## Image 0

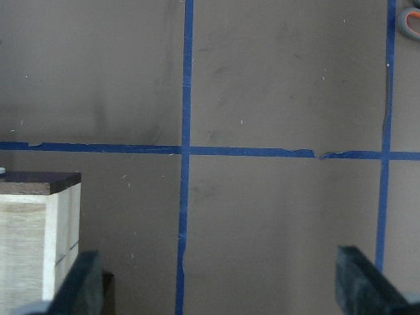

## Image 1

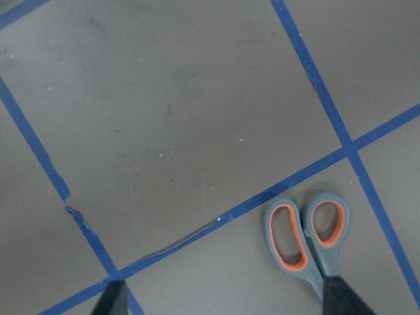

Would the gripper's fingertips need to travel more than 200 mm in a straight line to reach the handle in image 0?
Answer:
Yes.
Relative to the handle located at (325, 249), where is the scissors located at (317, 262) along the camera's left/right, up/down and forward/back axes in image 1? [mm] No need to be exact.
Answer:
4 mm left, then 13 mm down, then 7 mm forward.
